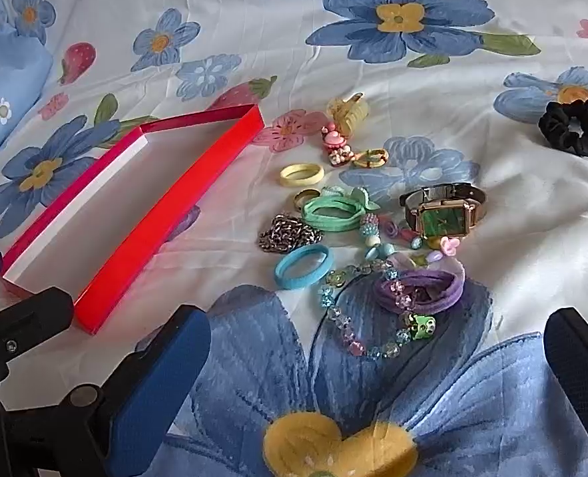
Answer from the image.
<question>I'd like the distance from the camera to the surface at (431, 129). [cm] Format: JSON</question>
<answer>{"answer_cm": 34.7}</answer>
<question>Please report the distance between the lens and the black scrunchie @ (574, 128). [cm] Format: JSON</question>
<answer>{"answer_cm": 28.4}</answer>
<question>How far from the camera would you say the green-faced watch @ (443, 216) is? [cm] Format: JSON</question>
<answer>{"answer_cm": 24.7}</answer>
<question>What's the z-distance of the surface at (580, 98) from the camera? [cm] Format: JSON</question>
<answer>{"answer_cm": 32.2}</answer>
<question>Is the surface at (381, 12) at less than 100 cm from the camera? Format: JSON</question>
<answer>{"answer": true}</answer>
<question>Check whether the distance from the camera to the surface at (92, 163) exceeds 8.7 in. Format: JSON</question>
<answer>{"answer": true}</answer>
